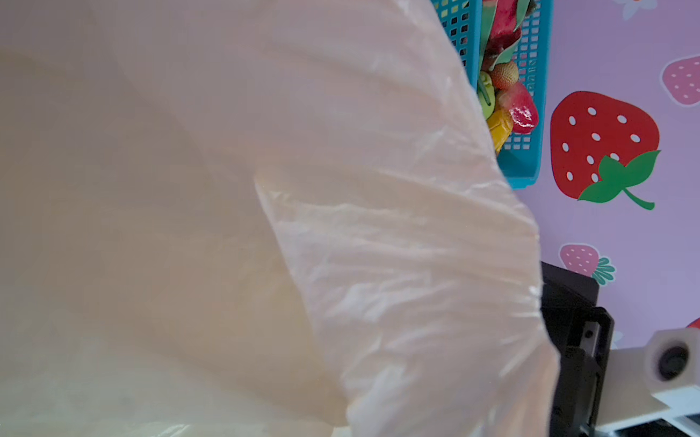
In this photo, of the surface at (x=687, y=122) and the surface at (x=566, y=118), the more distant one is the surface at (x=566, y=118).
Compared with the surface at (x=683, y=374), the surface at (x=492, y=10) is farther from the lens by 28.7 cm.
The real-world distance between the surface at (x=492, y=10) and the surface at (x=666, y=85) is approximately 34.1 cm.
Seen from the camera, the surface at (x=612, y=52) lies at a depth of 58.1 cm.
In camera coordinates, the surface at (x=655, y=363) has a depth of 17.9 cm.
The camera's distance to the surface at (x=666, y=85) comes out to 53.8 cm.
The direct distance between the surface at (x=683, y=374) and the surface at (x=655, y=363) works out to 2.2 cm.
